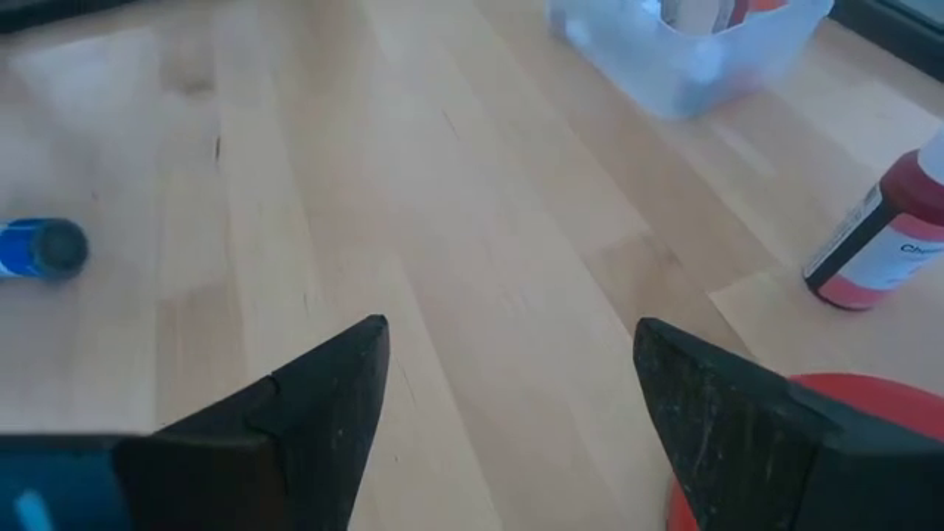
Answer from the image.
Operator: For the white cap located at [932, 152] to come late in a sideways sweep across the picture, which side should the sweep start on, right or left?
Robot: Left
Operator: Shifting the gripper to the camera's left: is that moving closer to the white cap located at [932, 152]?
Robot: No
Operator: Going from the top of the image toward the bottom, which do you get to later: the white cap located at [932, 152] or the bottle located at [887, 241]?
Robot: The bottle
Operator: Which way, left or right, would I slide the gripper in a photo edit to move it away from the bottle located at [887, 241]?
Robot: Left
